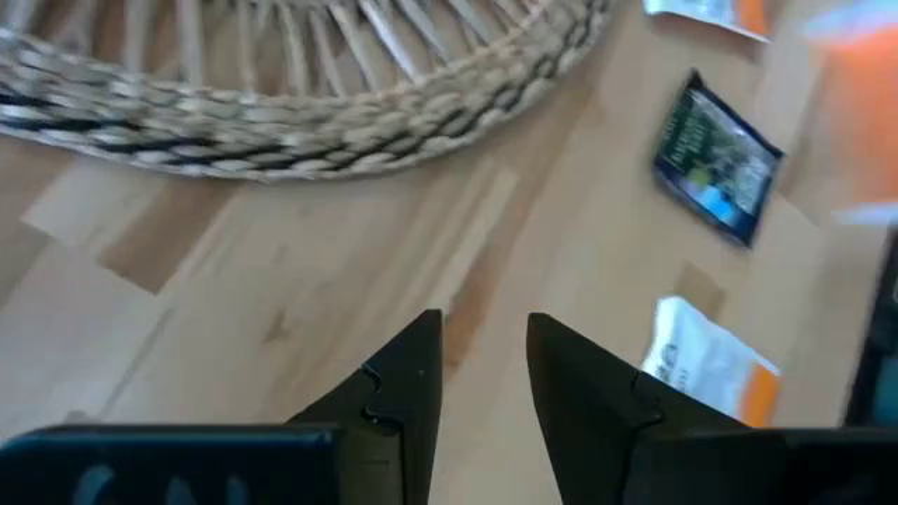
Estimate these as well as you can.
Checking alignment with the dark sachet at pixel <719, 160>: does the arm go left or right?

I'm going with right.

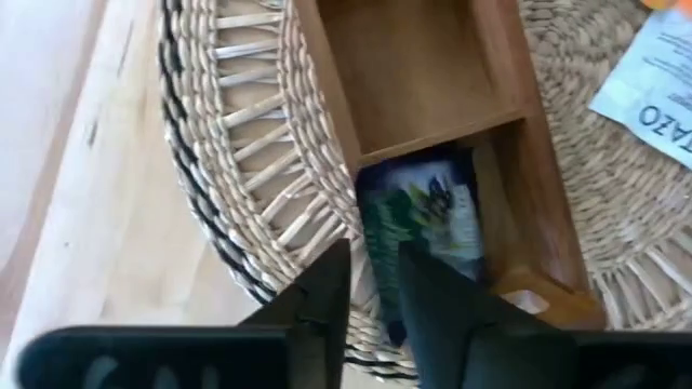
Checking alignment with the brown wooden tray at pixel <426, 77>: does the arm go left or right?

I'm going with right.

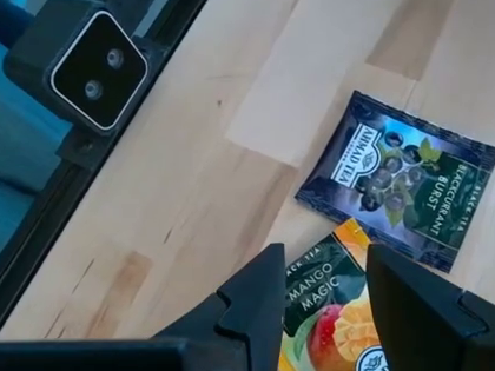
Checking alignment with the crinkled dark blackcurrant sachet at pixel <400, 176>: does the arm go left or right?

I'm going with right.

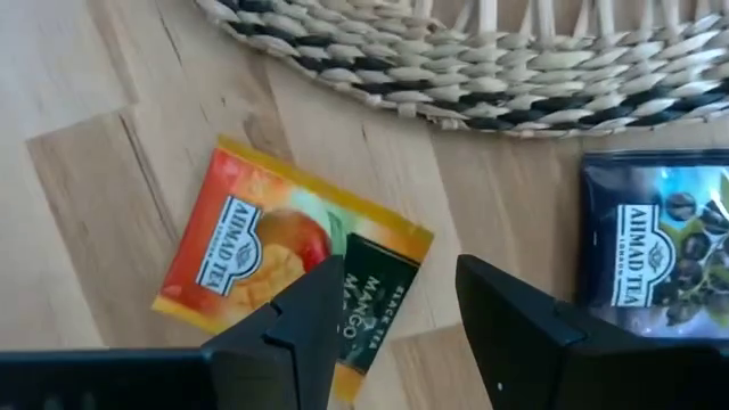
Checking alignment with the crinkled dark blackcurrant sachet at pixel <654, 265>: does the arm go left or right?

I'm going with right.

